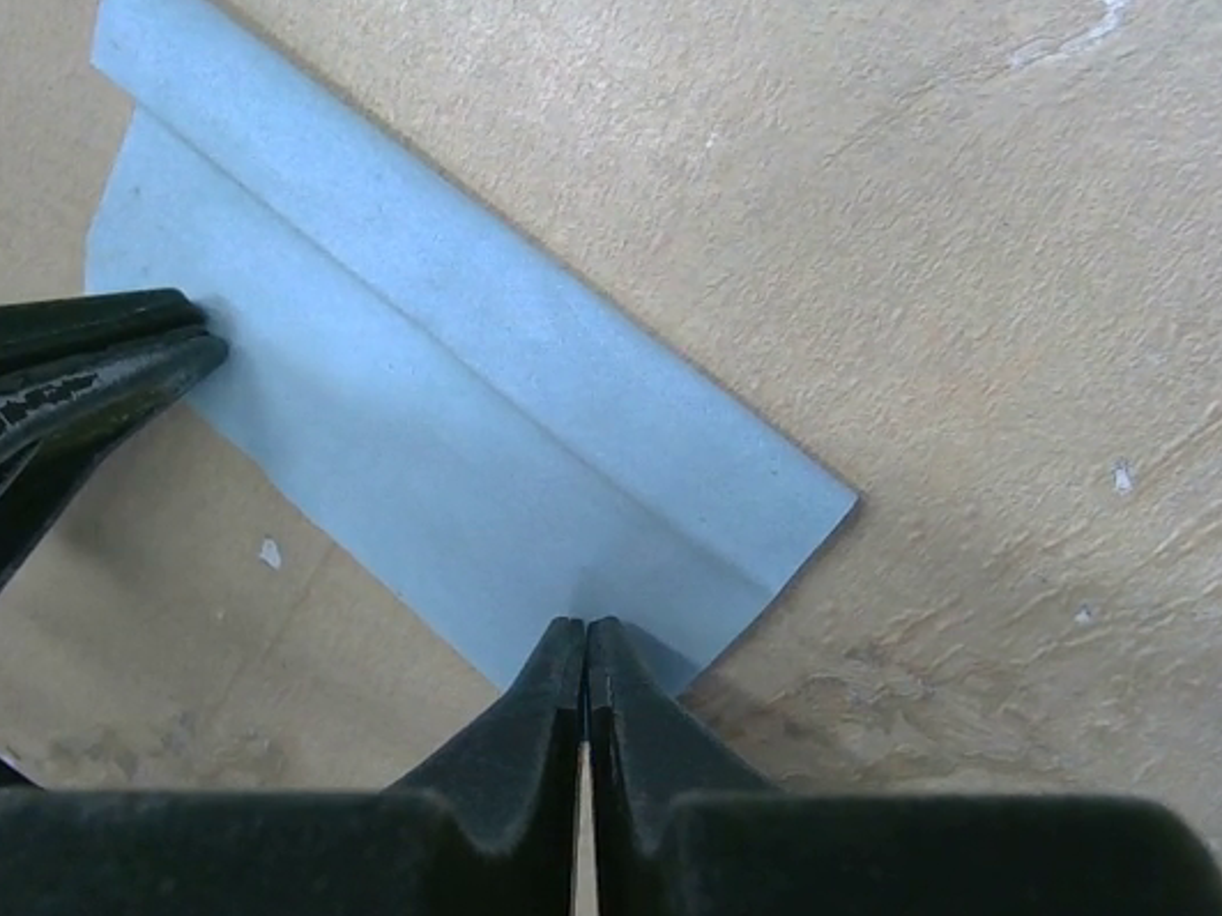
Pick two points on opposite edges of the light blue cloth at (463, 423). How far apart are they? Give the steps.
Real size ≈ 13.8 cm
Opposite edges: (119, 157), (736, 635)
Apparent size = √((736 − 119)² + (635 − 157)²) = 780 px
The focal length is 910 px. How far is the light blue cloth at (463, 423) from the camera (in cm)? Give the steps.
Depth = focal length × real size / apparent size = 910 × 13.8 / 780 = 16.1 cm
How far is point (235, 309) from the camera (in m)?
0.161
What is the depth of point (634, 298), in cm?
13.6
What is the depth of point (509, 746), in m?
0.091
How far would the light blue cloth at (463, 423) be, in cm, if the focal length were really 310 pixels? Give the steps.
Depth = focal length × real size / apparent size = 310 × 13.8 / 780 = 5.5 cm
